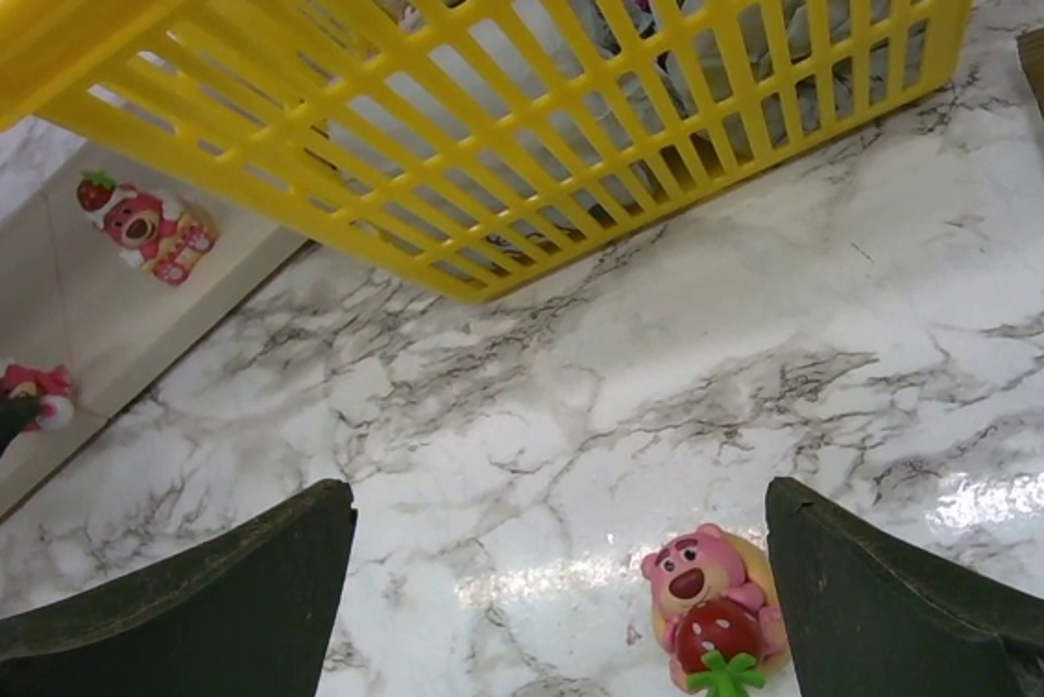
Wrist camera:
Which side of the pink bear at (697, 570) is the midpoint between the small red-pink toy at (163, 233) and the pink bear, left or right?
Left

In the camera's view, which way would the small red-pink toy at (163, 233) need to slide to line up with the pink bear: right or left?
Right

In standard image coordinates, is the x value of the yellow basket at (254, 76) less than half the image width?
Yes

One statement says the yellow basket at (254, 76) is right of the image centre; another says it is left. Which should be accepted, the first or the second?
The second

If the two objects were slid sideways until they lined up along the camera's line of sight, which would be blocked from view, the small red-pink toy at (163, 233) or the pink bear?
The small red-pink toy

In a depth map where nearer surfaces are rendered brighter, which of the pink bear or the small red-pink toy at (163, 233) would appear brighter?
The pink bear

